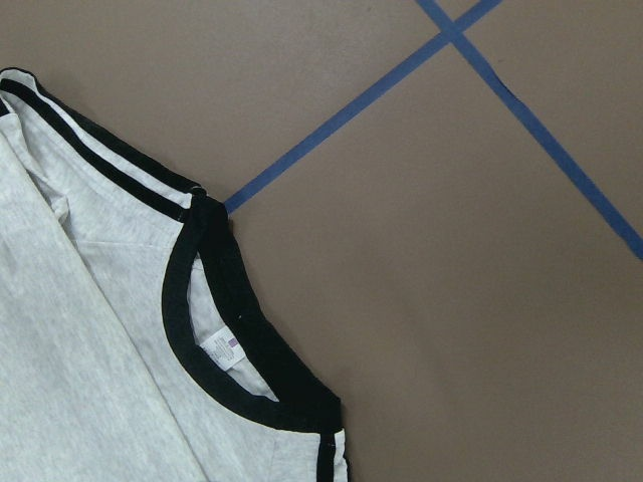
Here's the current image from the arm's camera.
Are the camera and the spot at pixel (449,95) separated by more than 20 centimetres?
Yes
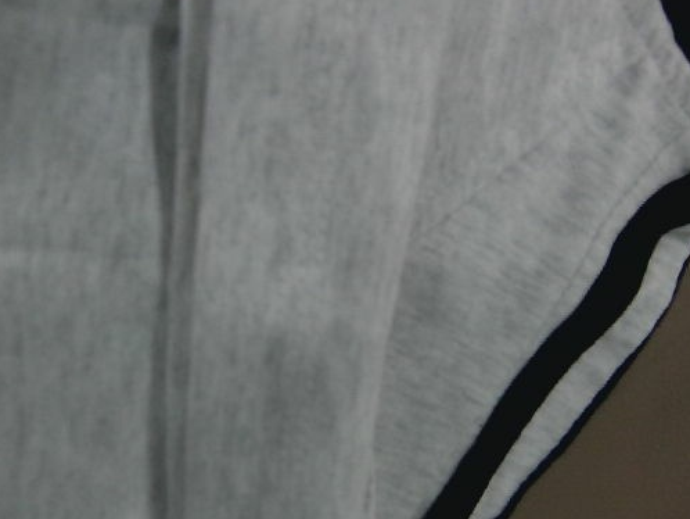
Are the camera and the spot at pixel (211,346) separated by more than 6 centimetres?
Yes
